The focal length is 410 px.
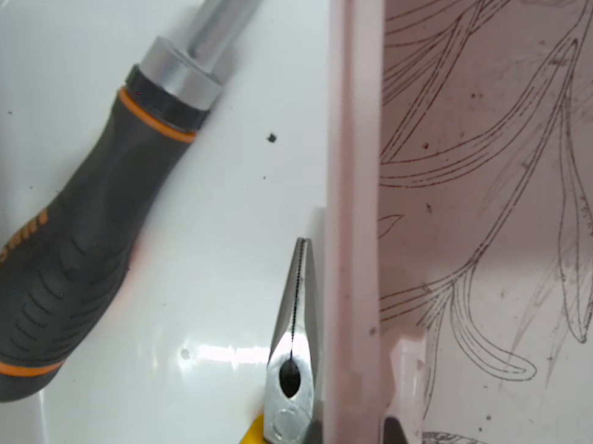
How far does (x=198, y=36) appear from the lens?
126mm

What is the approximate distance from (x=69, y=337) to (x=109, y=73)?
3.28 inches

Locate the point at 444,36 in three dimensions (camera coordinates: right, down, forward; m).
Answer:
(0.049, -0.056, 0.127)

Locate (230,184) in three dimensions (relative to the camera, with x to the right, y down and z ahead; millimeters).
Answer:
(-22, -12, 145)

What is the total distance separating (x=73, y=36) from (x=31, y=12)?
0.015m

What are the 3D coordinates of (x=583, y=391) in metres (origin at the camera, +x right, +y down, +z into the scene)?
(0.104, 0.057, 0.137)

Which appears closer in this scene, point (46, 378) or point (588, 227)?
point (588, 227)

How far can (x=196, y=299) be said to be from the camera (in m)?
0.159

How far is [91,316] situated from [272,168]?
0.078m

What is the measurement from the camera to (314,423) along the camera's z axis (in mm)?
94

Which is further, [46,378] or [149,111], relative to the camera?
[46,378]

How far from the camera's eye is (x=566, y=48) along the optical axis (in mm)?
118

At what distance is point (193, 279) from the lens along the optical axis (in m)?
0.157

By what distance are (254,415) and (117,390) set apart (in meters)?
0.057

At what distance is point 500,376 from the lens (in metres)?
0.144

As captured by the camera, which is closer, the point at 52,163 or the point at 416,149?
the point at 416,149

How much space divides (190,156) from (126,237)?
0.033 meters

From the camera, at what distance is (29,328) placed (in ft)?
0.470

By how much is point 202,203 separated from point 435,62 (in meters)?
0.091

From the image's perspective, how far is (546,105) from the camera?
0.123 meters

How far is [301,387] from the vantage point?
0.143 m
